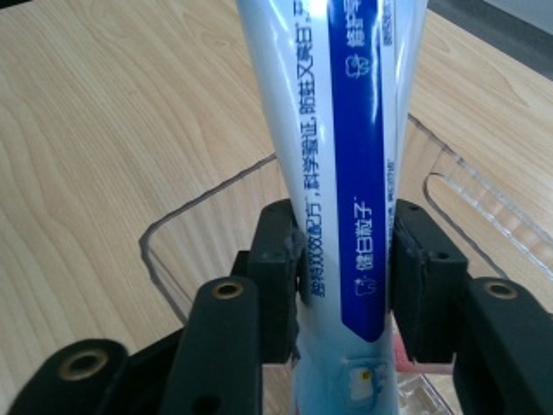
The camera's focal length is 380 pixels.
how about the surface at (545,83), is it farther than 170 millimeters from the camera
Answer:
yes
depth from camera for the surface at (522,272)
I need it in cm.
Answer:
20.7 centimeters
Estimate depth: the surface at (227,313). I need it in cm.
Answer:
6.4 centimeters
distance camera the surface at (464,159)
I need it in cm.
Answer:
25.5 centimeters
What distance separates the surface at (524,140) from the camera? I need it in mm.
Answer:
264 millimeters
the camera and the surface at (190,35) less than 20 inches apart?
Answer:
yes
